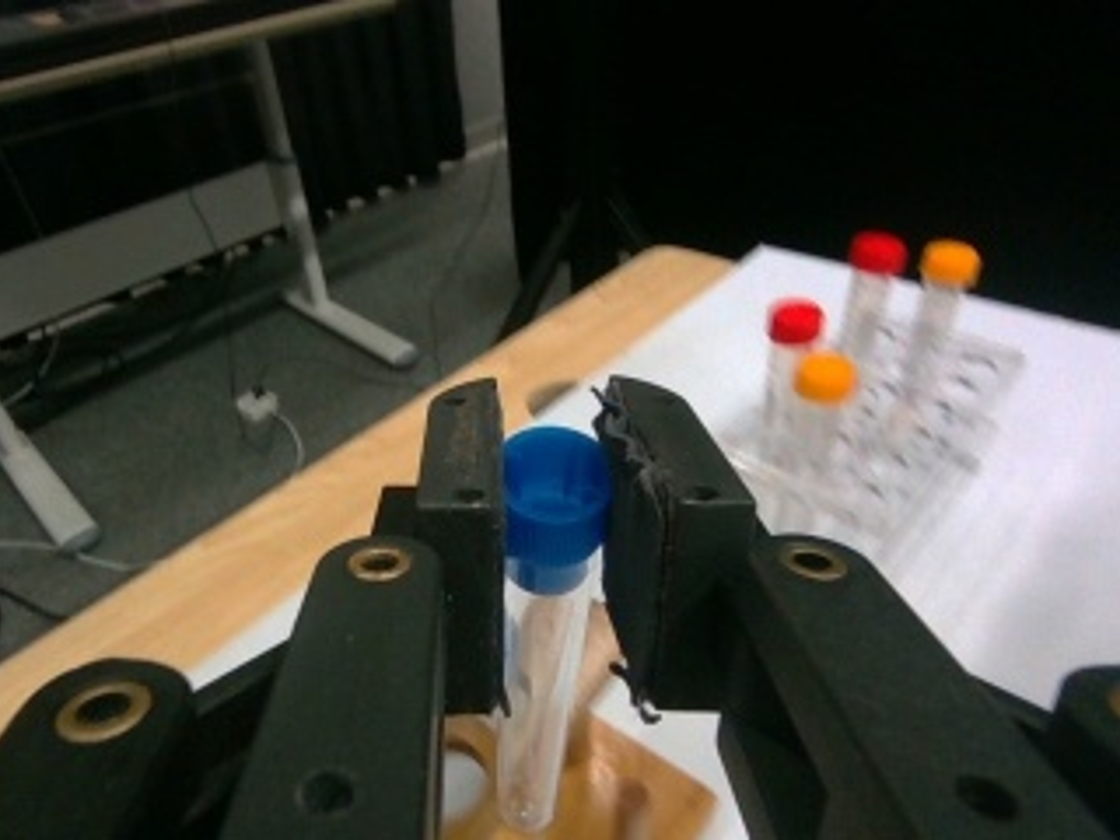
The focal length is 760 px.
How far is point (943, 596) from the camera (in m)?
0.339
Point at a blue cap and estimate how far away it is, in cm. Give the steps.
Pixel: (558, 488)
Edge pixels: (558, 428), (558, 593)
Apparent span = 593 − 428 = 165 px
Physical span ≈ 2.1 cm
Distance = focal length × physical span / apparent span = 760 × 2.1 / 165 = 9.7 cm
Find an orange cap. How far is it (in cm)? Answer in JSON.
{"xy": [950, 257], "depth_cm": 34.3}
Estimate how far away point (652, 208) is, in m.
1.507
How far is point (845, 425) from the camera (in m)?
0.335
